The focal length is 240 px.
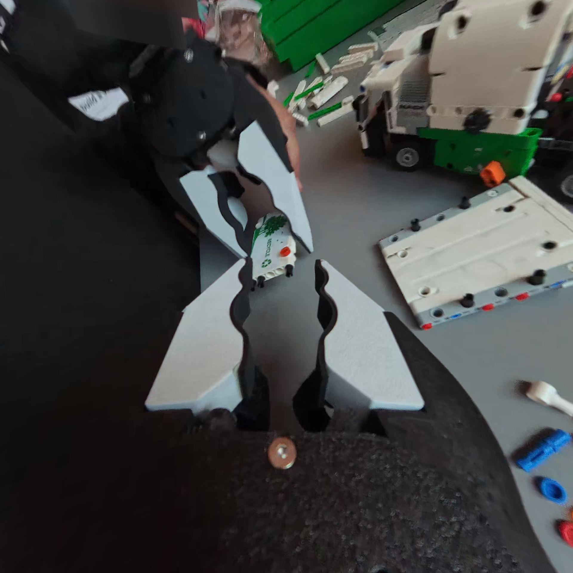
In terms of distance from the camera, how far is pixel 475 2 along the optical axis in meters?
0.126

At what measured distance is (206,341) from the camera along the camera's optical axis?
81 millimetres

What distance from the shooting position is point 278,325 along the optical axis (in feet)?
0.637

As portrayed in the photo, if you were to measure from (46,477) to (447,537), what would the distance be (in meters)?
0.176

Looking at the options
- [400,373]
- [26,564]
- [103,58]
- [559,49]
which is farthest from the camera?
[559,49]

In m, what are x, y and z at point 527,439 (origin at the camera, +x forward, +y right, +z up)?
(0.110, 0.110, -0.070)

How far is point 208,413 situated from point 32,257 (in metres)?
0.167

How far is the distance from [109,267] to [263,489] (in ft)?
0.669

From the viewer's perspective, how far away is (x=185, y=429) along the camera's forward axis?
0.192ft

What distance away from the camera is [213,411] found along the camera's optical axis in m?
0.061

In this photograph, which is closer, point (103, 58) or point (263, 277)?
point (103, 58)

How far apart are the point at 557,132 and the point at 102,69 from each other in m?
0.246

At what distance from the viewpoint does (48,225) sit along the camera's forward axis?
0.535 ft

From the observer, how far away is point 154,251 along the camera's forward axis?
9.27 inches

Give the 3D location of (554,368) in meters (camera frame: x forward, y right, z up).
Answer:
(0.118, 0.131, -0.040)

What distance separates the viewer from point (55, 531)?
0.139 ft

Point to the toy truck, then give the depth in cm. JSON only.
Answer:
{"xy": [449, 93], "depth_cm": 14.9}

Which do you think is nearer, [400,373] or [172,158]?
[400,373]
